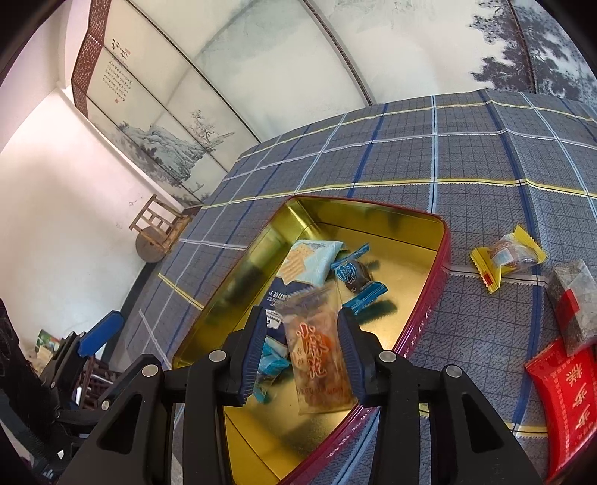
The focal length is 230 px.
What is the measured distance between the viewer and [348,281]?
7.26 inches

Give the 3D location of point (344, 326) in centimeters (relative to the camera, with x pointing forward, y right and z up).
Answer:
(10.2, 2.1, -3.4)

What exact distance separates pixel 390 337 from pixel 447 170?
19.5 centimetres

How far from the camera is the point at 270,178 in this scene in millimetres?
444

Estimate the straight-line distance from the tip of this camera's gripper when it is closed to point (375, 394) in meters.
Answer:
0.07

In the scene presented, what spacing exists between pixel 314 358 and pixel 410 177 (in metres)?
0.22

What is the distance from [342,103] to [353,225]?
55.5 cm

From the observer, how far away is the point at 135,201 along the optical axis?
2394 mm

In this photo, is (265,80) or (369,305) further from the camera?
(265,80)

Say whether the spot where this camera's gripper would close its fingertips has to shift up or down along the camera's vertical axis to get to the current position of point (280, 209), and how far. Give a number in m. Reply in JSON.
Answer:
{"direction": "up", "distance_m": 0.085}

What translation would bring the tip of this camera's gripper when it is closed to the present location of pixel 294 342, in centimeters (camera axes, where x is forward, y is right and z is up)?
(3.5, -0.5, -3.1)

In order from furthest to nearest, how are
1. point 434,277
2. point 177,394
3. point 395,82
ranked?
point 395,82 > point 434,277 > point 177,394

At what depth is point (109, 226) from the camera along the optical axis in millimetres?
2171

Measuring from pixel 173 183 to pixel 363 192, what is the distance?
178.9cm

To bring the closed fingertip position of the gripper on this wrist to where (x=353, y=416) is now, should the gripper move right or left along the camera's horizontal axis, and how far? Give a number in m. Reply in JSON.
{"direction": "right", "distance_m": 0.027}

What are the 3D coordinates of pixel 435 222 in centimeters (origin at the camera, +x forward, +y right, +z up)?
(14.1, 9.6, 2.1)

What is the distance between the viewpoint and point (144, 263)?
8.642 feet

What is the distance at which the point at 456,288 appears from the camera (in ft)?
0.48

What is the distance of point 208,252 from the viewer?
0.40 metres

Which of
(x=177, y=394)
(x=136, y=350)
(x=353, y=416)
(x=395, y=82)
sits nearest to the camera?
(x=177, y=394)

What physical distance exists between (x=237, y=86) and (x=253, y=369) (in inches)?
34.58

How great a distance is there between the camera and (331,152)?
377mm

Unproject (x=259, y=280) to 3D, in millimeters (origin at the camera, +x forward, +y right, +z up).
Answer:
(257, -45, -31)

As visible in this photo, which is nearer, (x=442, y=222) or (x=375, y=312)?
(x=442, y=222)

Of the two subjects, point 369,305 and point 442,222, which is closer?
point 442,222

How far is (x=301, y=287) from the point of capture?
212 millimetres

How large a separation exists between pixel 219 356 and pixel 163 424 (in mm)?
35
